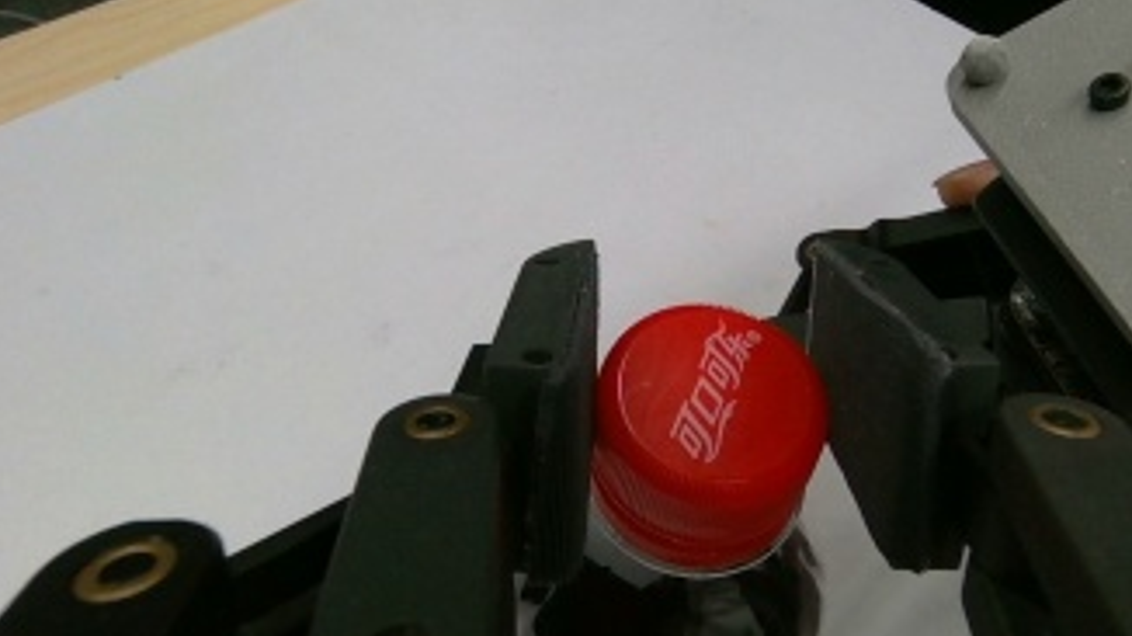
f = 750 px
Q: Would you mind estimating how wide the red cap is? (Unit: millimeters)
A: 26mm
Q: How far away from the viewer does the red cap sit?
a. 166mm
b. 317mm
c. 87mm
A: c. 87mm
